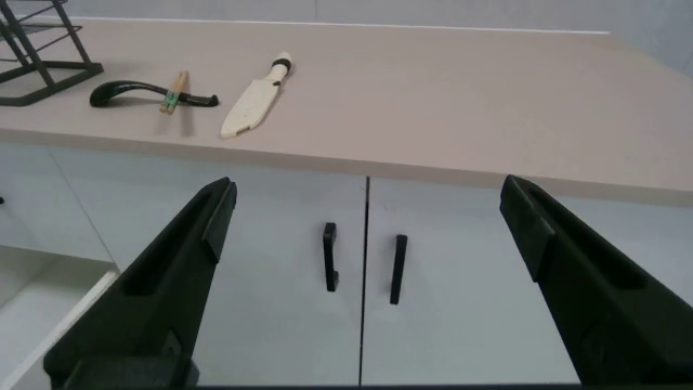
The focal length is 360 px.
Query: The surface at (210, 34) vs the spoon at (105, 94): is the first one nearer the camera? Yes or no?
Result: no
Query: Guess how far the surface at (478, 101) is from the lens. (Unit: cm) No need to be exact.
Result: about 47 cm
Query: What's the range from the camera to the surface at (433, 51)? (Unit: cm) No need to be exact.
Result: about 65 cm
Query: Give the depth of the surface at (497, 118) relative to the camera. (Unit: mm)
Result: about 425 mm
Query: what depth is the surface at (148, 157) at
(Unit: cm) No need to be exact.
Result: about 39 cm
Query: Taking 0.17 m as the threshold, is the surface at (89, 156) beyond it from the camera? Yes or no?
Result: yes
